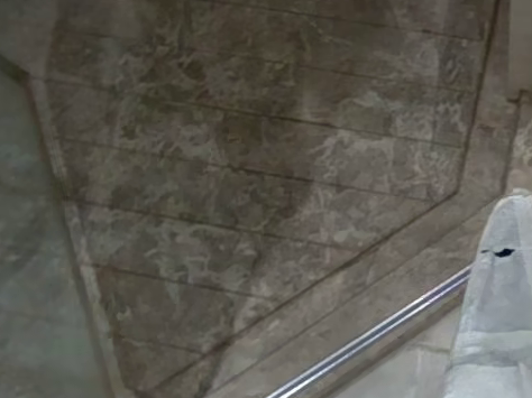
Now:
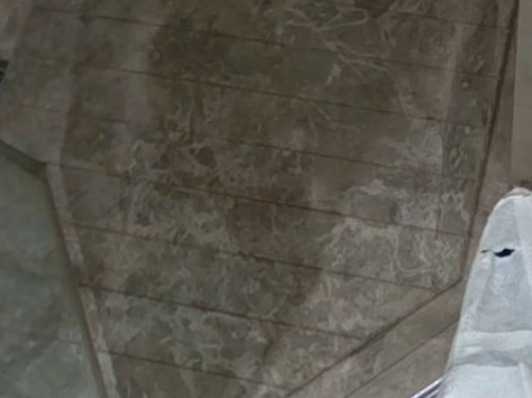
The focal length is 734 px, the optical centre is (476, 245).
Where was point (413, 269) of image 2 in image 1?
[408, 180]
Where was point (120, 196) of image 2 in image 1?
[106, 110]
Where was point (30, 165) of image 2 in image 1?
[17, 76]
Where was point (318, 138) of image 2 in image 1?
[310, 51]
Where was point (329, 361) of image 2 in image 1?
[320, 273]
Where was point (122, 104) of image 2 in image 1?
[109, 19]
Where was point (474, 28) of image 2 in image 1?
out of view
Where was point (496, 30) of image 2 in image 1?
out of view
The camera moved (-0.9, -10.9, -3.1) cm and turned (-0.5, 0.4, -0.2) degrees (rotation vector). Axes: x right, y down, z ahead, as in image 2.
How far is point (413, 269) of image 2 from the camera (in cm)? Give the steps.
Same point in image 1: (408, 180)
Lens distortion: small
Corrected for the turn = (408, 180) rotated by (0.5, -0.4, 0.2) degrees = (403, 173)
Shift in y = 173 - 269 = -96 px
Pixels from centre = 173 - 245 = -72 px
Depth = (focal length * move down - pixels from centre * move ahead) / shift = (734 * (-10.9) - (-72) * (-3.1)) / (-96) = (-8000.6 - 223.2) / (-96) = -8223.8 / (-96) = 85.7 cm
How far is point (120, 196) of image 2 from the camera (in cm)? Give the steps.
Same point in image 1: (106, 110)
Lens distortion: small
Corrected for the turn = (106, 110) rotated by (0.5, -0.4, 0.2) degrees = (99, 102)
Shift in y = 102 - 196 = -94 px
Pixels from centre = 102 - 245 = -143 px
Depth = (focal length * move down - pixels from centre * move ahead) / shift = (734 * (-10.9) - (-143) * (-3.1)) / (-94) = (-8000.6 - 443.3) / (-94) = -8443.9 / (-94) = 89.8 cm
